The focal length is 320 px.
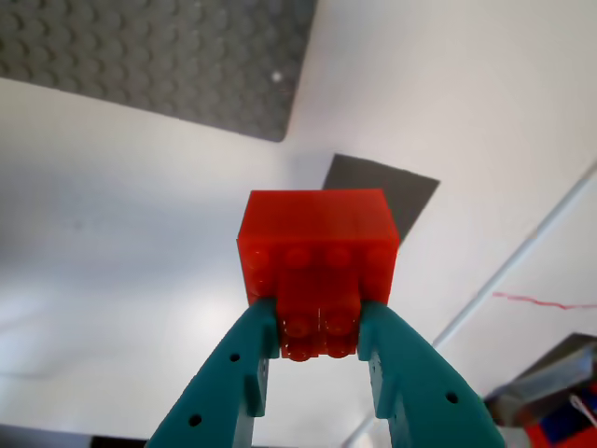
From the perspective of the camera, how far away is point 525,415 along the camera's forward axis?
26.9 cm

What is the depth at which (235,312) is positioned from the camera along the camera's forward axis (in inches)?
7.16

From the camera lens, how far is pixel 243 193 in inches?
5.39

